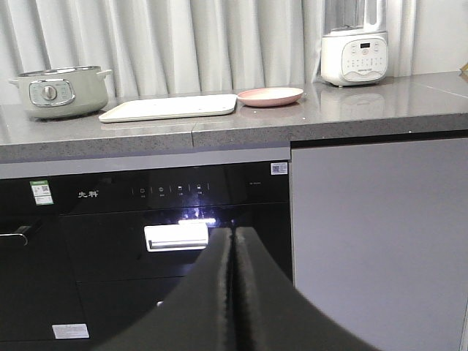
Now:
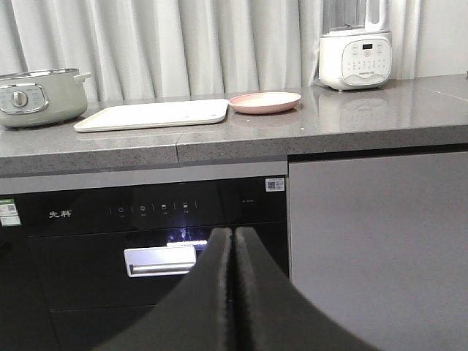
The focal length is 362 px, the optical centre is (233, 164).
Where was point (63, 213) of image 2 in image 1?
[90, 193]
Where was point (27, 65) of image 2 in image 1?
[50, 63]
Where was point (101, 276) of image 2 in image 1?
[123, 251]
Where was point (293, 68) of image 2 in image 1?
[297, 66]
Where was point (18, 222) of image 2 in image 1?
[51, 201]
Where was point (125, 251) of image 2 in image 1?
[145, 227]
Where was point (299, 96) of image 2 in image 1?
[301, 91]
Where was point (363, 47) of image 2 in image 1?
[361, 46]
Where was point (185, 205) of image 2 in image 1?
[199, 187]
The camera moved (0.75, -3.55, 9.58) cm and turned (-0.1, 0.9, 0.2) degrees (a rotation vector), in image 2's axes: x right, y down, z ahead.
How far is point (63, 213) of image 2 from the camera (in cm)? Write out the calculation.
Match in image 1: (90, 193)
Lens distortion: small
Corrected for the turn = (90, 193) rotated by (0.1, -0.9, -0.2) degrees = (84, 193)
Shift in x = 84 - 63 = 21 px
Pixels from centre = 84 - 233 = -149 px
Depth = (focal length * move right - pixels from centre * move ahead) / shift = (362 * 0.75 - (-149) * 9.58) / 21 = (271.5 - (-1427.42)) / 21 = 1698.92 / 21 = 80.9 cm
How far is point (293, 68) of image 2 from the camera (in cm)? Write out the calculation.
Match in image 1: (297, 66)
Lens distortion: small
Corrected for the turn = (297, 66) rotated by (0.1, -0.9, -0.2) degrees = (291, 65)
Shift in y = 65 - 68 = -3 px, too small to triangulate
Depth: about 130.8 cm
